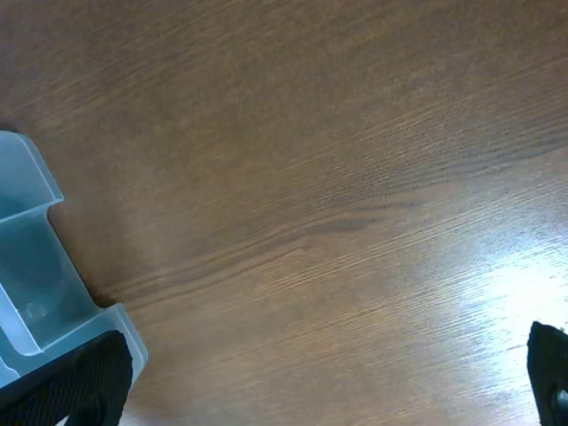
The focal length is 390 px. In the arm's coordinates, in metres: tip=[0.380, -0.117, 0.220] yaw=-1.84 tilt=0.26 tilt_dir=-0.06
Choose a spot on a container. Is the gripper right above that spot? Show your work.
Container: at (23, 314)
Going straight down, the gripper lands at: (329, 206)
Error right in the picture: about -0.207 m
Error up in the picture: about -0.065 m
Picture right, in the arm's axes = (cos(yaw), sin(yaw)) = (cos(-1.84), sin(-1.84)) = (-0.266, -0.964)
Picture up, in the arm's axes = (-sin(yaw), cos(yaw)) = (0.964, -0.266)
Move = error right * picture right + error up * picture up = -0.207 * (-0.266, -0.964) + (-0.065) * (0.964, -0.266) = (-0.008, 0.217) m
Goal = tip + move = (0.380, -0.117) + (-0.008, 0.217) = (0.372, 0.100) m
Length of the move = sqrt((-0.008)^2 + 0.217^2) = 0.217 m
Lined up (within 0.02 m)? 0.217 >= 0.02, so no
